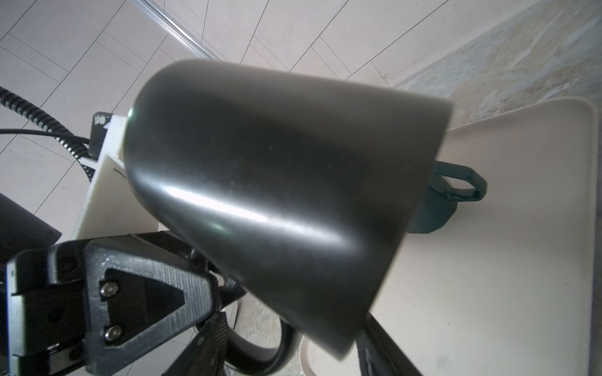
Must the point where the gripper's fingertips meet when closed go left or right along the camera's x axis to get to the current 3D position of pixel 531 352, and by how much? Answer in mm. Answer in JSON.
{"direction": "right", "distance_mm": 190}

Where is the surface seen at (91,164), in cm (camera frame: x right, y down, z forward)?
(-15.1, -2.4, 15.9)

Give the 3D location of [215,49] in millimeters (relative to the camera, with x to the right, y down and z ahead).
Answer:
(-257, -475, 718)

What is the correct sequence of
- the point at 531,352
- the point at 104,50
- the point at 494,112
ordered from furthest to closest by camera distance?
the point at 104,50
the point at 494,112
the point at 531,352

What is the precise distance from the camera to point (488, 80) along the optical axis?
31.5 cm

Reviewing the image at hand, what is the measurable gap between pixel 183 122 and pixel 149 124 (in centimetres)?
1.7

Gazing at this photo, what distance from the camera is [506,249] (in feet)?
0.681

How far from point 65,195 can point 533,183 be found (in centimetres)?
95.4

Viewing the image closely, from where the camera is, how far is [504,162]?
0.245 m

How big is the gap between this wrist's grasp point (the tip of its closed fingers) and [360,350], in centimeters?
3.0

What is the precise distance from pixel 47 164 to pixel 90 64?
0.293 metres

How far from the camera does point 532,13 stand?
0.309 meters

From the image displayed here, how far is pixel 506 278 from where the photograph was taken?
0.199m

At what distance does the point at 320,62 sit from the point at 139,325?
0.630 metres

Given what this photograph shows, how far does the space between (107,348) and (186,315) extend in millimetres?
56

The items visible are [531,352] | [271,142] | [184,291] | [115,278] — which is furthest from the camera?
[531,352]

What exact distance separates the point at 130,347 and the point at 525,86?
0.461 m

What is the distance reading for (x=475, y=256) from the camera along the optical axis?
0.738 feet

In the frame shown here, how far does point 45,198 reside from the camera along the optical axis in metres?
0.572

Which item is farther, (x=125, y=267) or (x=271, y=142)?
(x=125, y=267)

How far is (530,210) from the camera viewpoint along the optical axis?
0.206 meters

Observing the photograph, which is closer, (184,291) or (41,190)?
(184,291)

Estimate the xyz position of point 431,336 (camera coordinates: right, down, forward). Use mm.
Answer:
(149, 136, 224)

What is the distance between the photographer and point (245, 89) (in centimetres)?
7.6

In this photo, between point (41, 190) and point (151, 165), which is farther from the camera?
point (41, 190)

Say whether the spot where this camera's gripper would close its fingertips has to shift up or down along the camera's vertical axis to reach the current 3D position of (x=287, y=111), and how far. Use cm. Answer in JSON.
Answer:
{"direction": "up", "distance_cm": 7.7}

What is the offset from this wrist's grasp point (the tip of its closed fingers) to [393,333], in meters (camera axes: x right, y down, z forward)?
(0.123, 0.100, 0.159)
